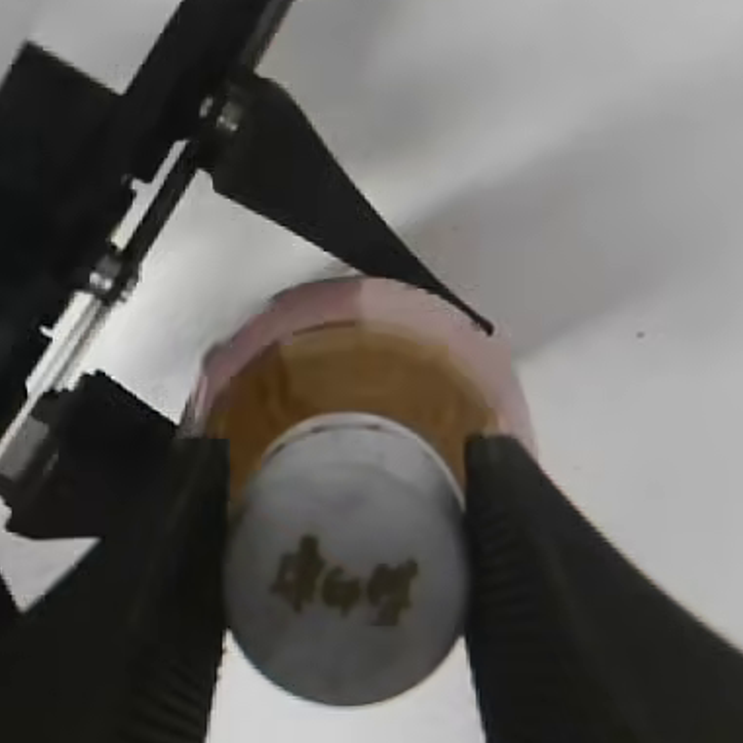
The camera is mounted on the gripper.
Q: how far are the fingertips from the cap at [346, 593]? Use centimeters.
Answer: Close to 1.3 centimeters.
